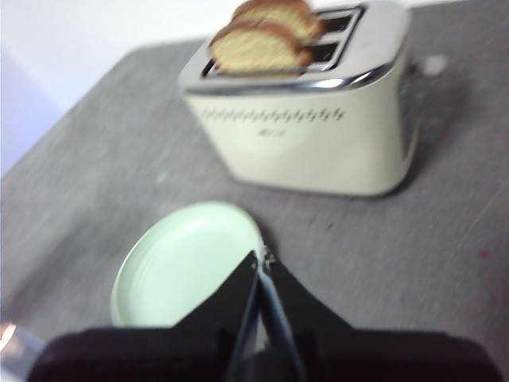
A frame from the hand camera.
(1) Measure longest side of the bread near (251, 45). Roughly is fine.
Solution: Approx. 96 millimetres.
(2) how far away is the mint-green plate near (179, 263) from the camera in this shot
Roughly is fine.
Solution: Approx. 470 millimetres.
